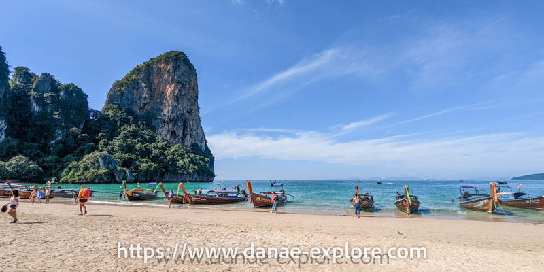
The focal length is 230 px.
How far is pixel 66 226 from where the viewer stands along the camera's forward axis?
375 inches

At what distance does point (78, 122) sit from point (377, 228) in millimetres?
93688

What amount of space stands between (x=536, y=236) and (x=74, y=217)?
22614mm

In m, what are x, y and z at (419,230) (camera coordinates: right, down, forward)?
(7.53, 4.81, 11.90)

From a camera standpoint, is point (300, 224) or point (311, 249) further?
point (300, 224)

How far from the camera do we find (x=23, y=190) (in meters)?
25.6

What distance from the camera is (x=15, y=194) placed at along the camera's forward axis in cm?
991

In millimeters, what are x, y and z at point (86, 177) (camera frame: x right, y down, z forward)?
(-47024, 10440, 59062)

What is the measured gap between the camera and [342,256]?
6559mm

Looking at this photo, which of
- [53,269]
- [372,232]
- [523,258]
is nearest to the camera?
[53,269]

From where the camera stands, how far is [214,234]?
29.2 feet

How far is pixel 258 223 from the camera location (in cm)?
1284

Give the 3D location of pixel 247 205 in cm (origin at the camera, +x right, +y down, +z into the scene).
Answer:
(-266, 739, 2491)

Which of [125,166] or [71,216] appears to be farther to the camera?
[125,166]

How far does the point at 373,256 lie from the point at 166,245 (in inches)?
240

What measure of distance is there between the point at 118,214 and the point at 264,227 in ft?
32.8

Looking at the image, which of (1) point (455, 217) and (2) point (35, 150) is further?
(2) point (35, 150)

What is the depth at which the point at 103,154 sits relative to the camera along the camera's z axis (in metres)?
62.5

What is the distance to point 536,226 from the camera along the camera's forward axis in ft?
44.8

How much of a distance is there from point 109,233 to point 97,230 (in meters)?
0.85

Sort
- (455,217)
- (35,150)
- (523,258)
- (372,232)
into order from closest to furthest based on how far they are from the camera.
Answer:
(523,258)
(372,232)
(455,217)
(35,150)

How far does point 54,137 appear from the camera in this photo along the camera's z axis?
68062mm

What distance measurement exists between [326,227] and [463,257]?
592cm
